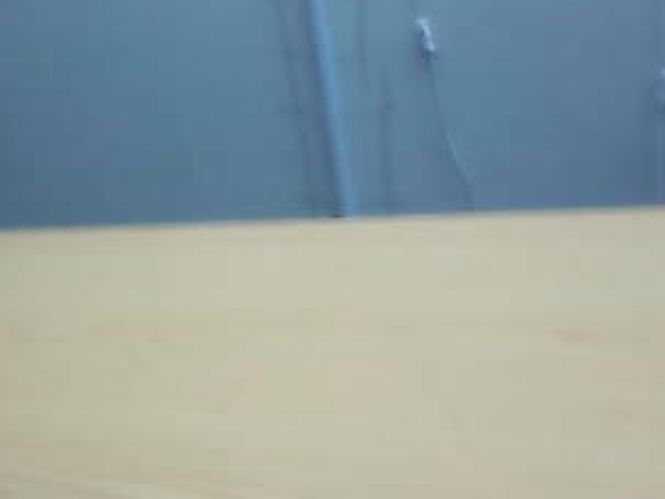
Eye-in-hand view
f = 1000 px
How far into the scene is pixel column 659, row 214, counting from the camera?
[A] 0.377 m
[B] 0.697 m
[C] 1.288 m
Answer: B
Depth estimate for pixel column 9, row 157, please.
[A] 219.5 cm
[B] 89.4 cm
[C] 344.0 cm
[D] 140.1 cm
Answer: A
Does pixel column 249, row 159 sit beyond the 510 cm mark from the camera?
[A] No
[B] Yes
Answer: A
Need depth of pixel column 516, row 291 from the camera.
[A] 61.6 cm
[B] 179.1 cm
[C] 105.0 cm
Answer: A
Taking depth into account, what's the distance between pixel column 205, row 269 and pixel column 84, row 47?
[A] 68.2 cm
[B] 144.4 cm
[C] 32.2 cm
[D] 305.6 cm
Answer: B
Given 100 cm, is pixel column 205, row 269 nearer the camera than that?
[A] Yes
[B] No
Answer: A
